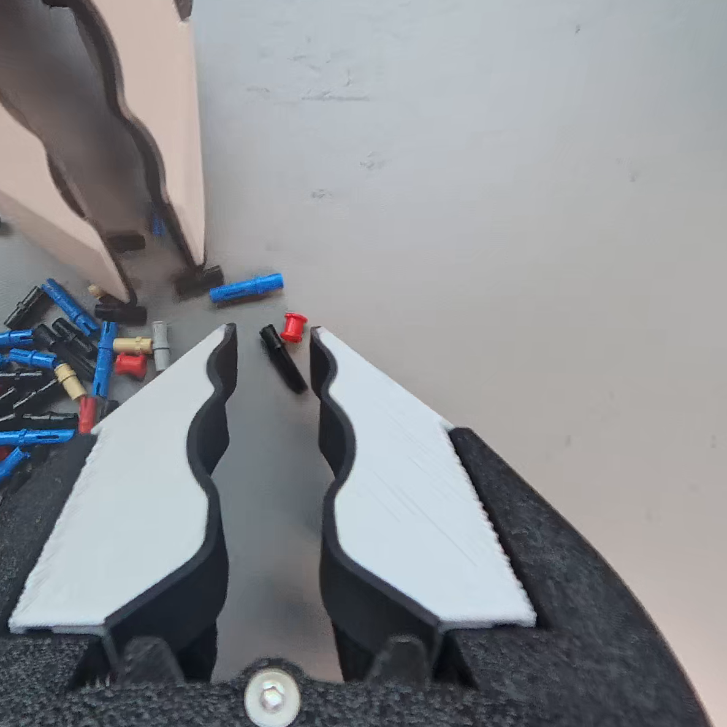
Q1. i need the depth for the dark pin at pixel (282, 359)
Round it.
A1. 15 cm.

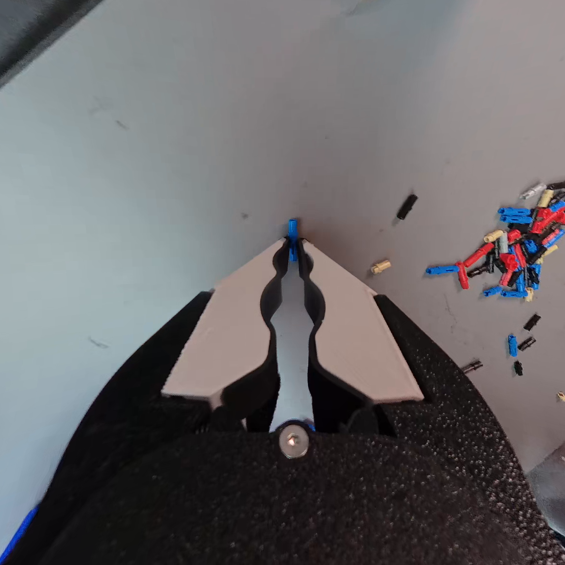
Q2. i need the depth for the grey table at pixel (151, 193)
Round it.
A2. 13 cm.

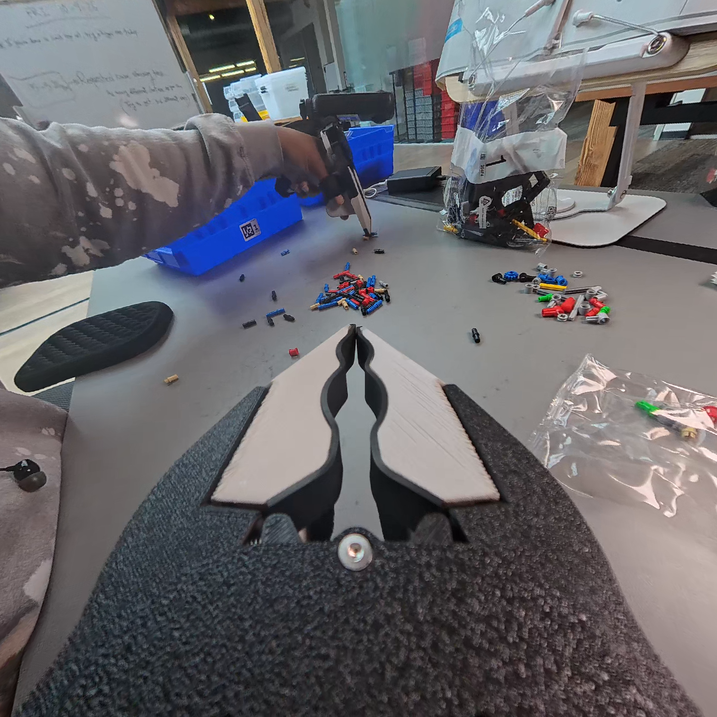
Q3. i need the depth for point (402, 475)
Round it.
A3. 7 cm.

